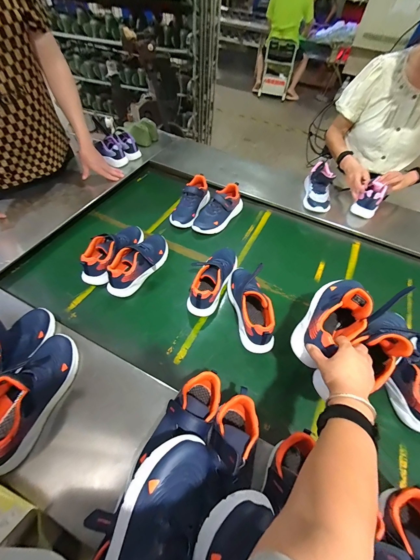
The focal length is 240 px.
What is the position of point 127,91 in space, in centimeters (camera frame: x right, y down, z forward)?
(-55.9, -128.1, 163.8)

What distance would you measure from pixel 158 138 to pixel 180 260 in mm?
763

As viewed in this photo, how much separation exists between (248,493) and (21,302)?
738 millimetres

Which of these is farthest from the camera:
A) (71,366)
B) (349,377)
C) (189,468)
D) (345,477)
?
(71,366)

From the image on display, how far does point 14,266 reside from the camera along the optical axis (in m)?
0.74

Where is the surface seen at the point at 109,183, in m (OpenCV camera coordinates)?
(-0.402, -0.385, 0.962)

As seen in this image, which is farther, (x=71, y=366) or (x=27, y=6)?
(x=27, y=6)

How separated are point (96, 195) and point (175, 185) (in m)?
0.33

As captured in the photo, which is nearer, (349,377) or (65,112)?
(349,377)

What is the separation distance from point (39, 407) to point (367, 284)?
0.96 m

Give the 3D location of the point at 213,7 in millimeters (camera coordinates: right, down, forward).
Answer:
(18, -1561, 1381)

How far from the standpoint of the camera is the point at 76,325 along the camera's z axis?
657 millimetres

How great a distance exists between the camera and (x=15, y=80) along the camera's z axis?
26.50 inches

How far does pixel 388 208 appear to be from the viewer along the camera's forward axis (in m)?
1.11

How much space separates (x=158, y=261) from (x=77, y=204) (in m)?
0.39

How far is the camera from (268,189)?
1.15 meters

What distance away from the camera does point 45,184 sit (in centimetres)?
92.8

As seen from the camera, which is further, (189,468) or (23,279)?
(23,279)

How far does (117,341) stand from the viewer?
639 mm

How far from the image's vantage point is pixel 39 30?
2.206ft

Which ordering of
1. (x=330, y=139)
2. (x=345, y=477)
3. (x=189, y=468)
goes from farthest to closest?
(x=330, y=139) > (x=189, y=468) > (x=345, y=477)

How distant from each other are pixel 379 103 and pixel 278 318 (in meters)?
0.92

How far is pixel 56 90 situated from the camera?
0.79 m
